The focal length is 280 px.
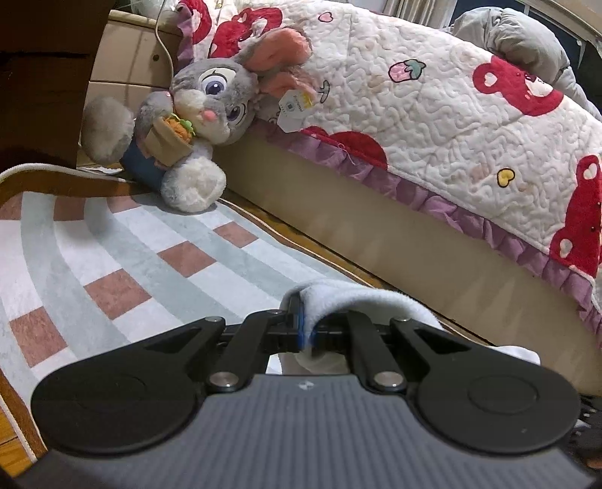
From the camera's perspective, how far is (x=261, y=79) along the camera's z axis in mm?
527

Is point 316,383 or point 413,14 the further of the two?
point 413,14

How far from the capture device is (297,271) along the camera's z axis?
0.495 m

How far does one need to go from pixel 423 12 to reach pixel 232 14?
198.9cm

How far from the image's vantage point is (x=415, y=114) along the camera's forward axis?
471 mm

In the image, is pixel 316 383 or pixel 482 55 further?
pixel 482 55

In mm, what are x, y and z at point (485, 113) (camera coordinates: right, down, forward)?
(342, -231, 418)

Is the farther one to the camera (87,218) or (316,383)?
(87,218)

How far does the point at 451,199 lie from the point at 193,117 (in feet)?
1.622

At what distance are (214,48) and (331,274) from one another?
0.639 meters

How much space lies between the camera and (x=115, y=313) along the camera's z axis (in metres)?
0.262

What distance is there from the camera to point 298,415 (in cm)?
5.0

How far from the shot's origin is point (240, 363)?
67mm

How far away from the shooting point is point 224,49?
0.601 meters

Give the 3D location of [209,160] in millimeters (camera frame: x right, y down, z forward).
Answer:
(-183, -142, 509)

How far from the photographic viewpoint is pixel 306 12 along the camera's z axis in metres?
0.545

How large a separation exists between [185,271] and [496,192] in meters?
0.534

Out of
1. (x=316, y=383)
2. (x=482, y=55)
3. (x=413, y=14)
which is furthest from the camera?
(x=413, y=14)

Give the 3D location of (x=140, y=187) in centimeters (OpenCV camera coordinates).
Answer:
(-34.0, -9.8, 51.2)

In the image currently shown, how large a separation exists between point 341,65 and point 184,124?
1.101 ft

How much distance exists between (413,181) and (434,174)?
4.2 centimetres

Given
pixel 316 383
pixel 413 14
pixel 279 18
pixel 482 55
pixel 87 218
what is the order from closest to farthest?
1. pixel 316 383
2. pixel 87 218
3. pixel 482 55
4. pixel 279 18
5. pixel 413 14

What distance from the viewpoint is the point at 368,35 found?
49.3 cm
